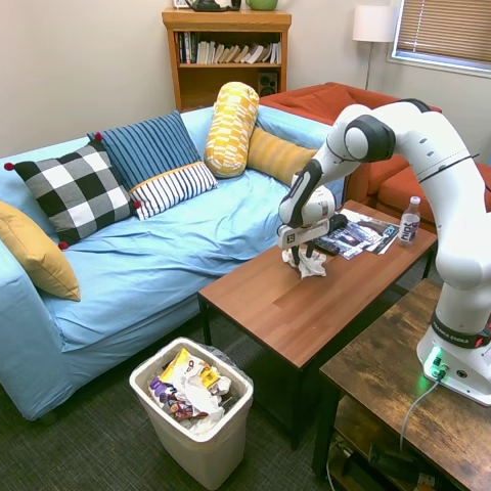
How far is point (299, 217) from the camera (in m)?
1.172
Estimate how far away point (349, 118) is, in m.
0.957
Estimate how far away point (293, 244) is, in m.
1.379
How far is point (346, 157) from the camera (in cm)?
101.3
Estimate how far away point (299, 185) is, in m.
1.120
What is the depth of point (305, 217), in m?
1.187
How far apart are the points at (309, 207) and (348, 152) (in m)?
0.237
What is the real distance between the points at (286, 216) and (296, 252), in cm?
25.0
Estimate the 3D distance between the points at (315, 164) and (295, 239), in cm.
37.1
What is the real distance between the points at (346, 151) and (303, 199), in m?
0.189
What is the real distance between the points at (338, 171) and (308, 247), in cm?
45.3
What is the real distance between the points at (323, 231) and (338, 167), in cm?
41.8
